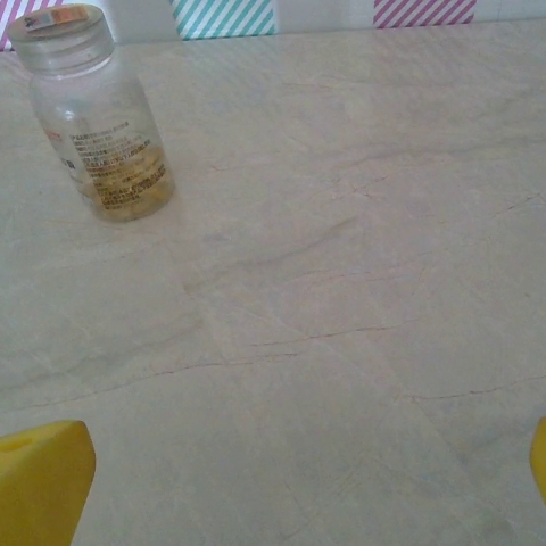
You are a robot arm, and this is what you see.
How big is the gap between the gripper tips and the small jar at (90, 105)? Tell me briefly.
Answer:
Roughly 18.4 centimeters.
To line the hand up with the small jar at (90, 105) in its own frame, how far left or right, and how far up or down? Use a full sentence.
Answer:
It's 10.0 centimeters left and 5.3 centimeters up in the gripper's frame.
